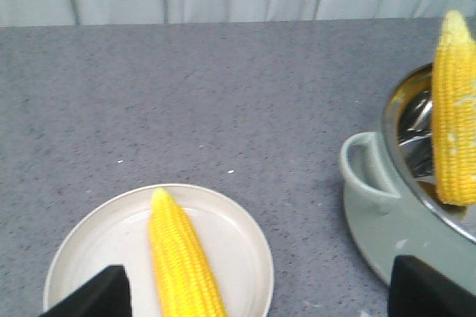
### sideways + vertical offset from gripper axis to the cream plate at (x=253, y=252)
Move the gripper 0.2 cm to the left and 13.6 cm down.

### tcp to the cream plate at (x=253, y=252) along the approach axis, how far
The cream plate at (x=253, y=252) is 24.4 cm ahead.

